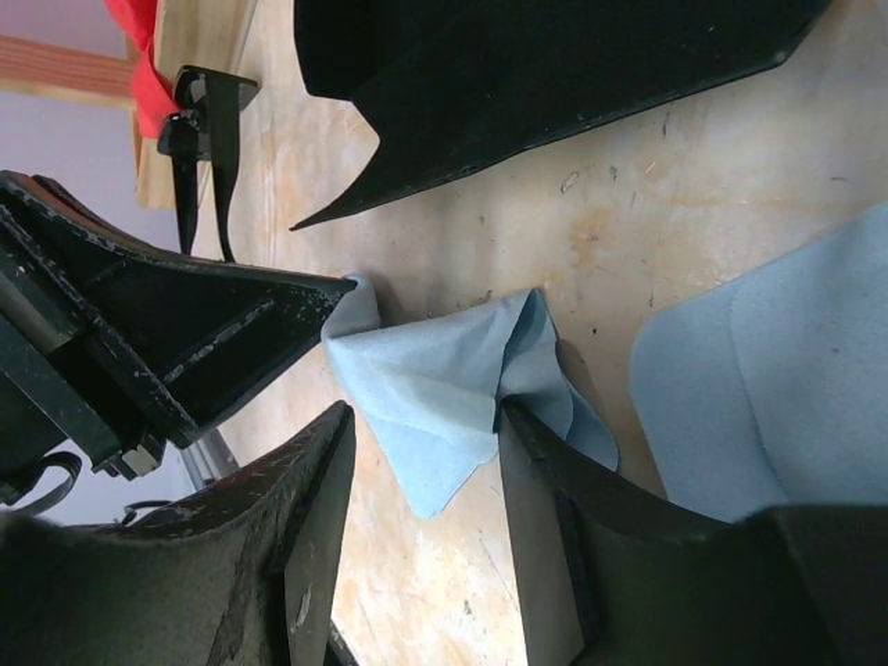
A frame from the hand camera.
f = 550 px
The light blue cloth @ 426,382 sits 1 cm from the gripper's fingertips.
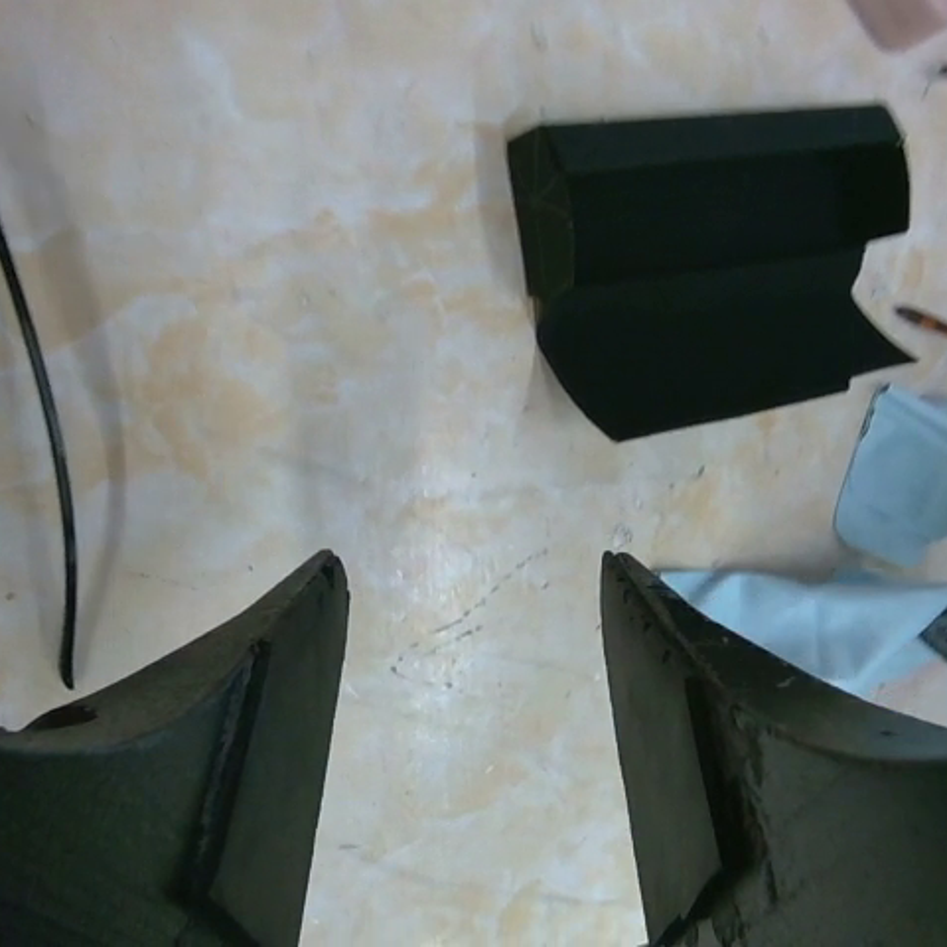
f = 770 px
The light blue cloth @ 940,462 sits 29 cm from the gripper's fingertips.
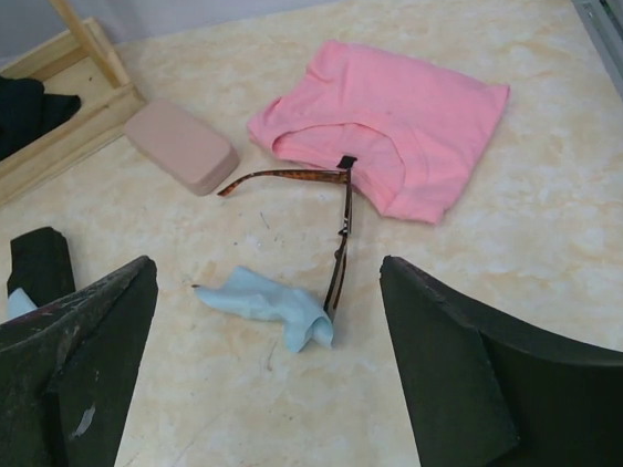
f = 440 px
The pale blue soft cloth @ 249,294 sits 25 cm from the gripper's fingertips.
